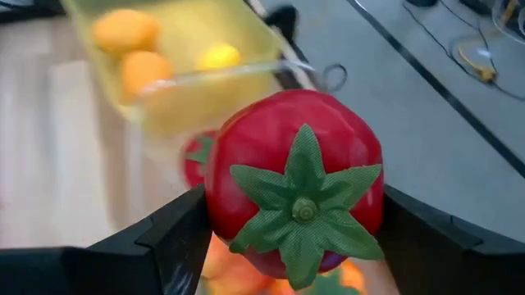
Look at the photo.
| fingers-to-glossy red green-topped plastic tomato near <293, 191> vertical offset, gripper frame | up 1.7cm |
